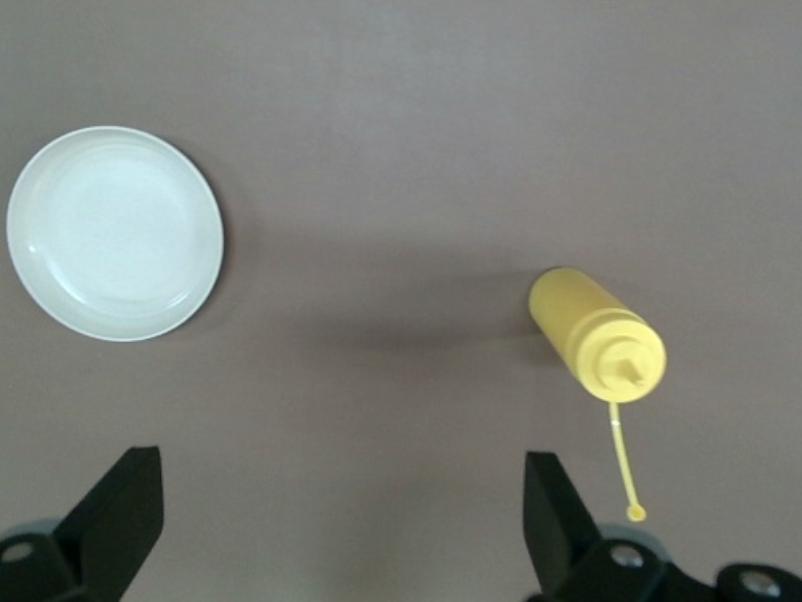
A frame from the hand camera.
Input: Can you tell me the distance from the gripper's fingers to the yellow squeeze bottle near column 611, row 350?
(a) 50.1 centimetres
(b) 30.2 centimetres
Output: (b)
